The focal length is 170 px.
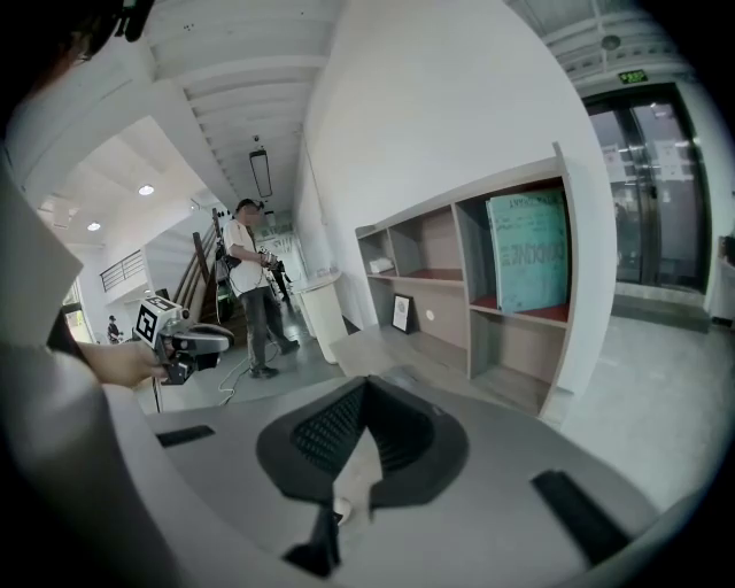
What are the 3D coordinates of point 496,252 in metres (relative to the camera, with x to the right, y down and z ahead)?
(0.275, -0.086, 0.319)

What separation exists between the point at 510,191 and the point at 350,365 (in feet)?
2.71

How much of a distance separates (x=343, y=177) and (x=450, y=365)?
130.3cm

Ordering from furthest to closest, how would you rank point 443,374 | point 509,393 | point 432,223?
point 432,223 → point 443,374 → point 509,393

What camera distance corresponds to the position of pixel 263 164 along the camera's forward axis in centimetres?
155.9

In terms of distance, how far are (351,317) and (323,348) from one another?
0.60 meters

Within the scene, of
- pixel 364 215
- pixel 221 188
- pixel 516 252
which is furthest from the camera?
pixel 221 188

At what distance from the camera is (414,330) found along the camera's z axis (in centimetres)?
92.4

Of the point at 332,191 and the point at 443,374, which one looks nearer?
the point at 443,374

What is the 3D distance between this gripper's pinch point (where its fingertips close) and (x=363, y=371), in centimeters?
65.7

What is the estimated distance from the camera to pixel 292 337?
235.1 cm

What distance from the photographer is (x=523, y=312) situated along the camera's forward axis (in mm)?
311

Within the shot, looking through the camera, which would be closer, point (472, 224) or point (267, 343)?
point (472, 224)

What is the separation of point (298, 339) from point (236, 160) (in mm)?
2583

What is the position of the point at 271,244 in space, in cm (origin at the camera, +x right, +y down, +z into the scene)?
(-246.3, -121.7, 398.2)

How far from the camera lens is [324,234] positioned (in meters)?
1.97

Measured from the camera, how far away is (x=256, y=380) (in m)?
1.44

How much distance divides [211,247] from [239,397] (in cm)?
524.9

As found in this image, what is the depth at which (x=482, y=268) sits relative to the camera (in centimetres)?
45.2

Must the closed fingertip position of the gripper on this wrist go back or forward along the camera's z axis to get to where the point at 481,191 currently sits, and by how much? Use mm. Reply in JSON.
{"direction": "forward", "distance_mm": 203}

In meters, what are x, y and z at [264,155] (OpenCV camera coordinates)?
(-1.110, -1.458, 1.401)

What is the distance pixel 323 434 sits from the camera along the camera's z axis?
2.61 inches

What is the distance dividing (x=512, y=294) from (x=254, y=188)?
3.78 metres

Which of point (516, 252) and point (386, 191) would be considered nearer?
point (516, 252)

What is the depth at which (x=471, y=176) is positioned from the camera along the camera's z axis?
1.329ft

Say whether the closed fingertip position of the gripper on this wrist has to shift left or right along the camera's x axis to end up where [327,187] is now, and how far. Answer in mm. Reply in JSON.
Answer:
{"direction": "left", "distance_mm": 367}

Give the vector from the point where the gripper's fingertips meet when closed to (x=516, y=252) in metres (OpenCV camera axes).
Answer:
(0.313, -0.136, 0.184)
